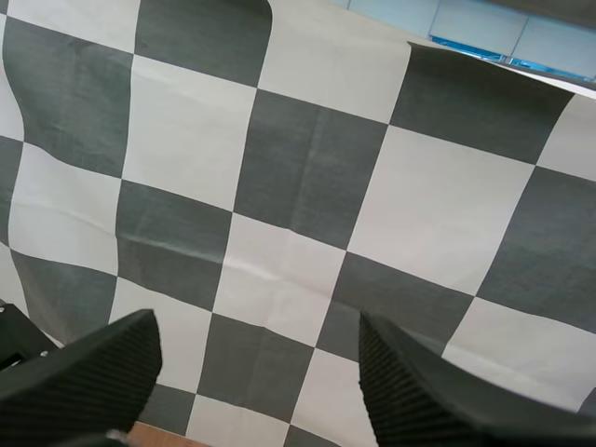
camera depth of the spot at (358, 57) (cm) = 38.8
the spot at (164, 168) distance from the spot at (491, 200) (cm) = 39.6
farther one between the spot at (327, 427) and the spot at (372, 210) = spot at (327, 427)
more remote of the spot at (164, 168) and the spot at (580, 105) = spot at (164, 168)
the spot at (297, 145) depth (cm) = 42.7
distance from camera to the spot at (491, 200) (cm) = 39.3
